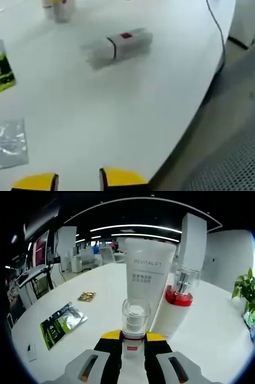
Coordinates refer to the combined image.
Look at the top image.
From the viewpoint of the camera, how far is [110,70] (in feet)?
0.849

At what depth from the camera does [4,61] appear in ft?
0.796

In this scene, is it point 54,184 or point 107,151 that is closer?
point 54,184

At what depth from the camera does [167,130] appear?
20.5cm

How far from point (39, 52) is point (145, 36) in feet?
0.608

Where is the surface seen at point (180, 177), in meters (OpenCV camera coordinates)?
(0.064, 0.089, 0.175)

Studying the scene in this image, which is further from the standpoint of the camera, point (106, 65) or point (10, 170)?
point (106, 65)

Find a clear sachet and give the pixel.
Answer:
[2,143]

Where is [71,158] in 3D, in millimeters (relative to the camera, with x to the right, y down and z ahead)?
(-55, 66, 168)

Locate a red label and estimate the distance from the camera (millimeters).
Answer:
(125, 35), 270 millimeters

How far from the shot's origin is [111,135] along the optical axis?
0.630 feet

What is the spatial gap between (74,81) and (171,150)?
0.156 m

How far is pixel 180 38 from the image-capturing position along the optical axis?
348 millimetres

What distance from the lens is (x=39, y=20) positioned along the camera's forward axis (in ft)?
1.137

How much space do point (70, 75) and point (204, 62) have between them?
9.39 inches

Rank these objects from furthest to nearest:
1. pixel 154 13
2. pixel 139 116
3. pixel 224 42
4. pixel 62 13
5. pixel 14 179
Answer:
pixel 154 13 → pixel 224 42 → pixel 62 13 → pixel 139 116 → pixel 14 179

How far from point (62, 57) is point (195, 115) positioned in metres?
0.221

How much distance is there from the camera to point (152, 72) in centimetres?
26.7

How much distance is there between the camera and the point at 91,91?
0.228 m
